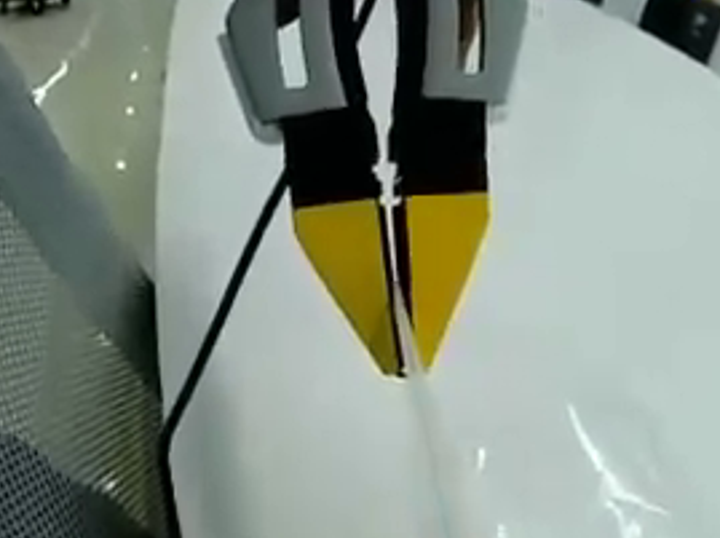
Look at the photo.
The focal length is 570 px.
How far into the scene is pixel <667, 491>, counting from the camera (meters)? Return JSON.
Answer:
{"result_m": 0.234}
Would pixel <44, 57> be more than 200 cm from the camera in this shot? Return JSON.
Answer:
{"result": true}
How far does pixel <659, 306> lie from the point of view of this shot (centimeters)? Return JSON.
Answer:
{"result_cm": 35.3}
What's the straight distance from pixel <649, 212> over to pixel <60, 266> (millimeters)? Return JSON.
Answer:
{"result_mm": 462}
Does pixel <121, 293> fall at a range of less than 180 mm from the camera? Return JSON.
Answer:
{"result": false}
